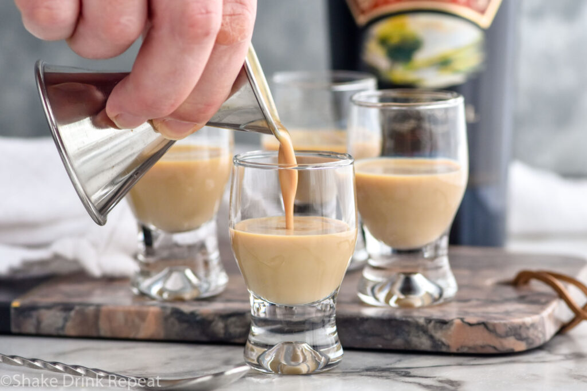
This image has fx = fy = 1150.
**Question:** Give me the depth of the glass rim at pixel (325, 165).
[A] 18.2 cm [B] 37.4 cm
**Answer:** [B] 37.4 cm

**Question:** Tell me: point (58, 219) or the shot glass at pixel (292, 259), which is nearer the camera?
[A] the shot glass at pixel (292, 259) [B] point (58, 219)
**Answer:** [A] the shot glass at pixel (292, 259)

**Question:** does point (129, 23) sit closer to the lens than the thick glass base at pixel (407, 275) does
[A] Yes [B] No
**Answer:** [A] Yes

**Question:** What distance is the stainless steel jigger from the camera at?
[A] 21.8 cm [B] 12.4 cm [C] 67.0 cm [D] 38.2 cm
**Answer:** [D] 38.2 cm

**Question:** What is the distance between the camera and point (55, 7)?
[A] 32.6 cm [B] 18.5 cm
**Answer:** [A] 32.6 cm

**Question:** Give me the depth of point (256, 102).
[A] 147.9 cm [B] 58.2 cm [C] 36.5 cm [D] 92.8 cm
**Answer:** [C] 36.5 cm

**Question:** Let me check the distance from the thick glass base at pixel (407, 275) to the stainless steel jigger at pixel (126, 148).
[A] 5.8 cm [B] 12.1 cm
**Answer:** [B] 12.1 cm

